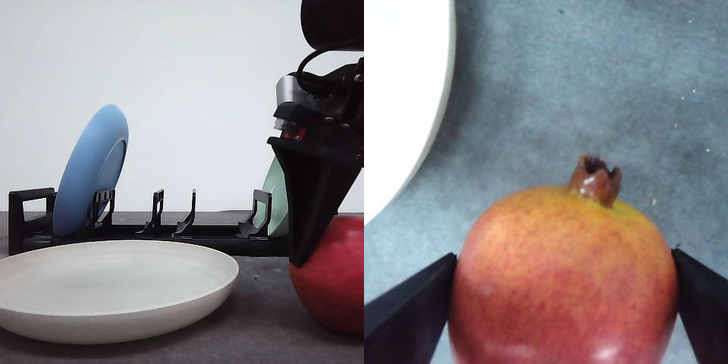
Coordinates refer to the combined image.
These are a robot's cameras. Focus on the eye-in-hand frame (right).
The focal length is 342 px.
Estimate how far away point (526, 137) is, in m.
0.153
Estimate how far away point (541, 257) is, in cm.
8.9
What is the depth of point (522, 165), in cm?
15.5
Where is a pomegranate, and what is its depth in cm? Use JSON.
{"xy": [564, 265], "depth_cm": 8.8}
